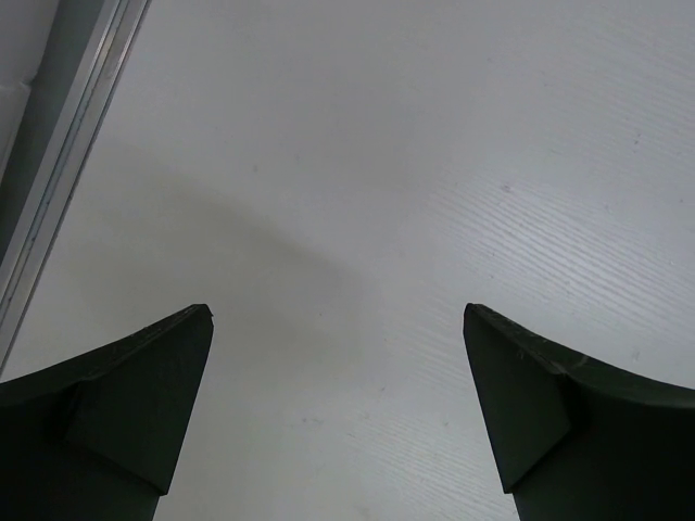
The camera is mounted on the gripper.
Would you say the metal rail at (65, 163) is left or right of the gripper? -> Left, I think.
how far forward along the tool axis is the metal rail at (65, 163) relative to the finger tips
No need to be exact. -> It's 0.15m.
